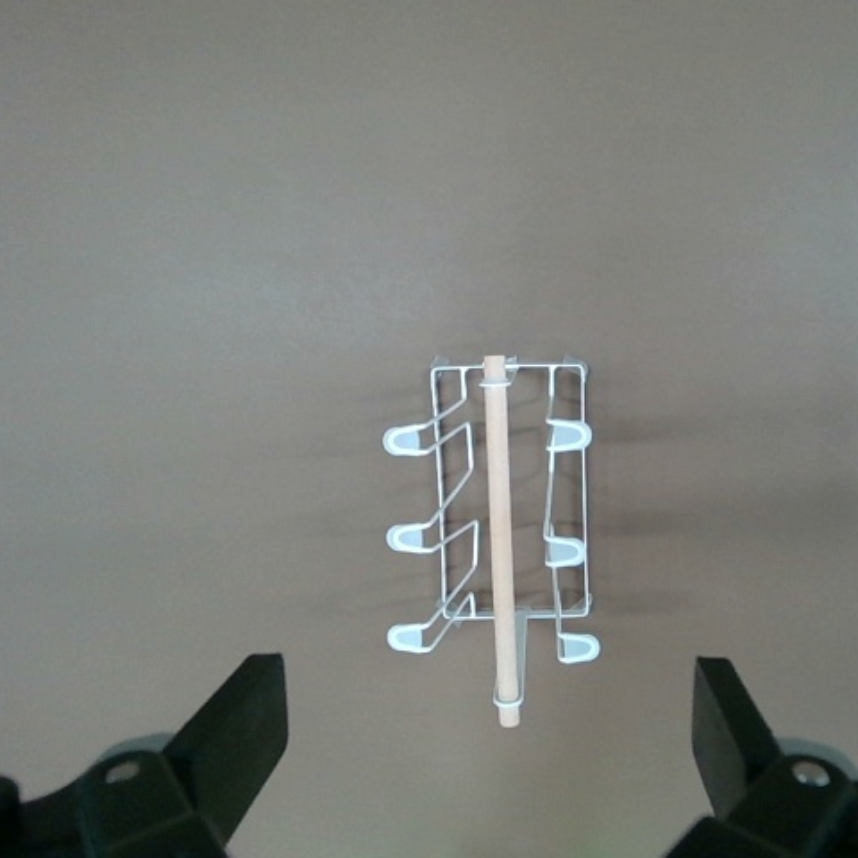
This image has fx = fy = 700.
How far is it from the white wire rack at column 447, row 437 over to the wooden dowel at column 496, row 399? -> 11.4 centimetres
